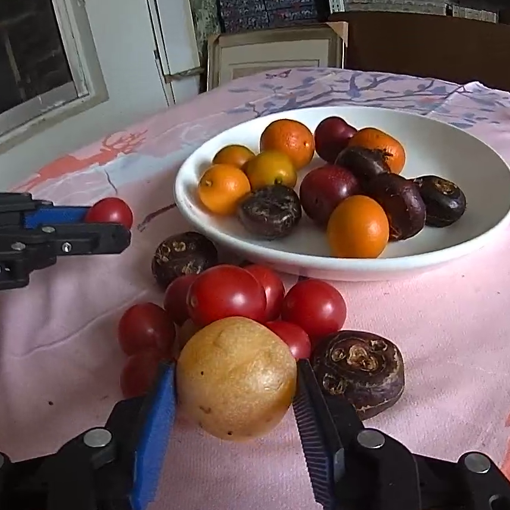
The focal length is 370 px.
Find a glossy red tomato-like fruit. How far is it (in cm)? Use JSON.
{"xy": [221, 291], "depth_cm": 13.9}
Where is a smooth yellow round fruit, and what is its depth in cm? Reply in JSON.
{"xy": [234, 366], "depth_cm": 10.6}
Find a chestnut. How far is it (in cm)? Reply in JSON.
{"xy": [400, 197], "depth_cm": 18.6}
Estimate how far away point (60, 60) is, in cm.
115.6
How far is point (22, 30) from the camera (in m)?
0.999
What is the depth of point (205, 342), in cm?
11.2
